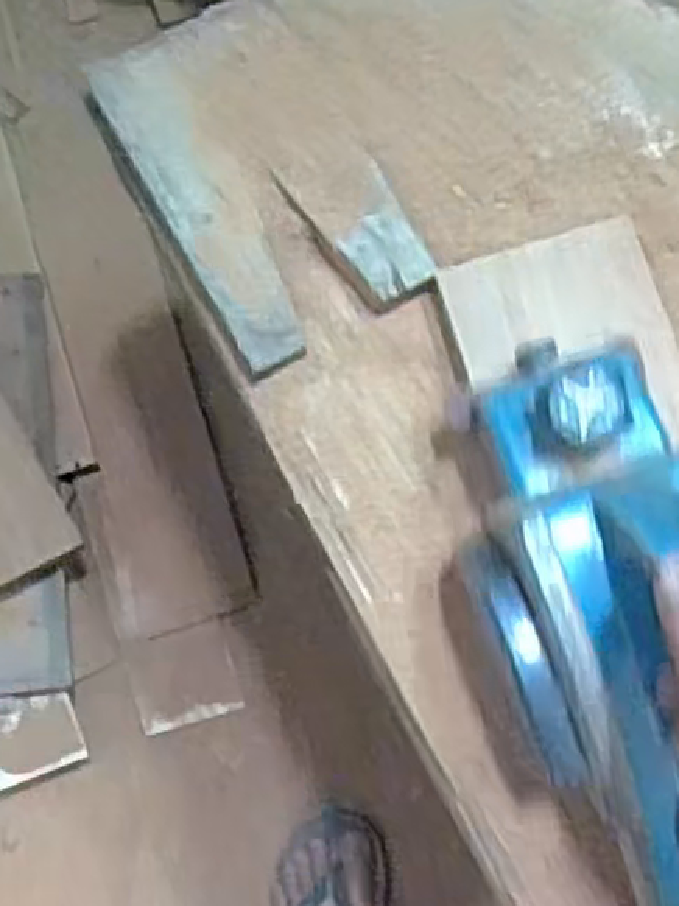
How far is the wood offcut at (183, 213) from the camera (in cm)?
60.7
